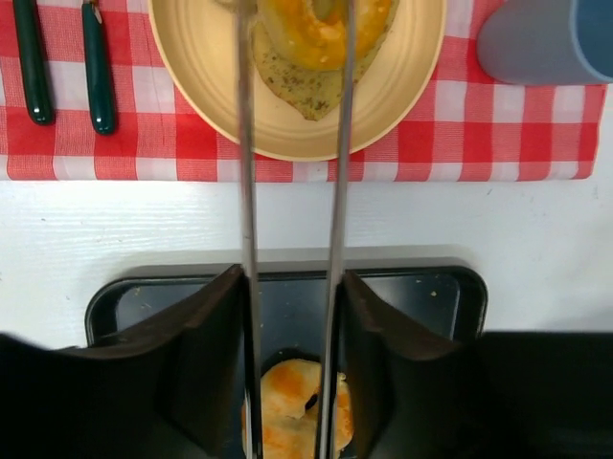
At which pixel can you see a flat slice, and how far away, in millimeters? -> column 297, row 91, 252 mm
What is the depth value of the point at column 118, row 227 (millimeters)? Roughly is fine. Reply in plain English. -> 288 mm from the camera.
In this picture, how far from the camera is the point at column 241, row 206 (millimeters)? Roughly is fine. Reply in plain English. -> Roughly 297 mm.
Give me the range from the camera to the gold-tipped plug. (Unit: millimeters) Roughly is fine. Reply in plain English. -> I can't spot any gold-tipped plug.
